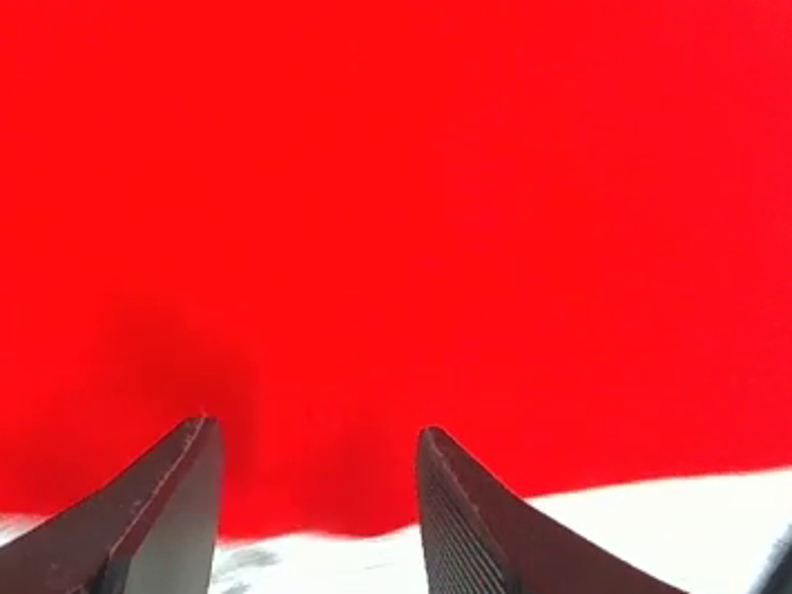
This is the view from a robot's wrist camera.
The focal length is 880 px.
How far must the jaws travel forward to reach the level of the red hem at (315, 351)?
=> The along-axis distance from the fingertips to the red hem at (315, 351) works out to 6.0 cm.
